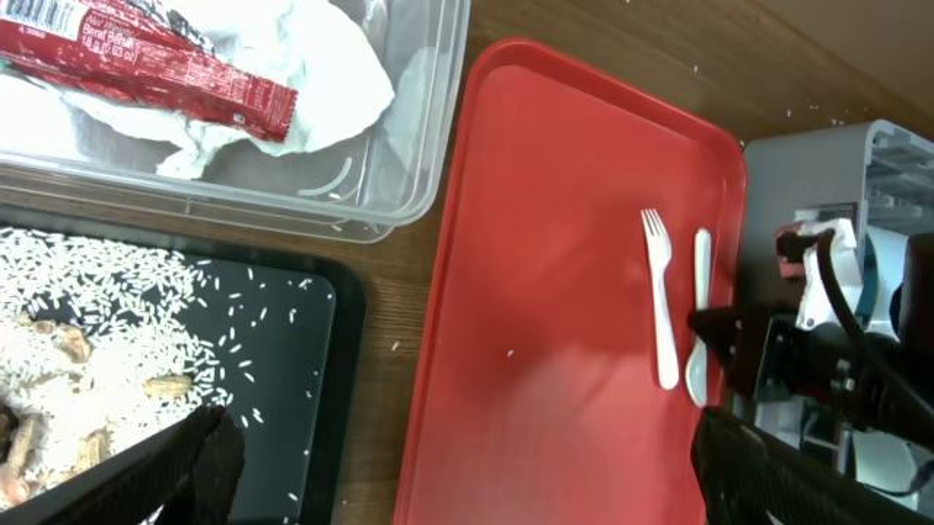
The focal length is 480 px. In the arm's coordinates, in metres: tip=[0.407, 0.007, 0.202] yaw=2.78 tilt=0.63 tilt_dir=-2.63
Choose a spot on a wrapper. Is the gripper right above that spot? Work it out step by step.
Wrapper: at (146, 66)
Spot straight below the gripper: (319, 321)
Offset right in the image ≈ -0.082 m
Offset up in the image ≈ 0.122 m
Image right, in the arm's axes = (cos(yaw), sin(yaw)) = (cos(2.78), sin(2.78)) = (-0.935, 0.354)
Image up, in the arm's axes = (-sin(yaw), cos(yaw)) = (-0.354, -0.935)
Move = offset right × image right + offset up × image up = -0.082 × (-0.935, 0.354) + 0.122 × (-0.354, -0.935) = (0.033, -0.143) m
Goal = tip + move = (0.407, 0.007) + (0.033, -0.143) = (0.440, -0.136) m
Length of the move = √(0.033² + (-0.143)²) = 0.147 m
Lined up (within 0.02 m)? 0.147 ≥ 0.02, so no
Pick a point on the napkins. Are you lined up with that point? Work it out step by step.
Napkins: at (329, 73)
Spot straight below the gripper: (319, 321)
Offset right in the image ≈ 0.000 m
Offset up in the image ≈ 0.143 m
Image right, in the arm's axes = (cos(yaw), sin(yaw)) = (cos(2.78), sin(2.78)) = (-0.935, 0.354)
Image up, in the arm's axes = (-sin(yaw), cos(yaw)) = (-0.354, -0.935)
Move = offset right × image right + offset up × image up = 0.000 × (-0.935, 0.354) + 0.143 × (-0.354, -0.935) = (-0.051, -0.134) m
Goal = tip + move = (0.407, 0.007) + (-0.051, -0.134) = (0.356, -0.127) m
Length of the move = √((-0.051)² + (-0.134)²) = 0.143 m
Lined up (within 0.02 m)? 0.143 ≥ 0.02, so no
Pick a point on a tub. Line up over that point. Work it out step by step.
Tub: at (423, 131)
Spot straight below the gripper: (319, 321)
Offset right in the image ≈ 0.032 m
Offset up in the image ≈ 0.094 m
Image right, in the arm's axes = (cos(yaw), sin(yaw)) = (cos(2.78), sin(2.78)) = (-0.935, 0.354)
Image up, in the arm's axes = (-sin(yaw), cos(yaw)) = (-0.354, -0.935)
Move = offset right × image right + offset up × image up = 0.032 × (-0.935, 0.354) + 0.094 × (-0.354, -0.935) = (-0.063, -0.077) m
Goal = tip + move = (0.407, 0.007) + (-0.063, -0.077) = (0.344, -0.070) m
Length of the move = √((-0.063)² + (-0.077)²) = 0.099 m
Lined up to begin with (within 0.02 m)? 0.099 ≥ 0.02, so no
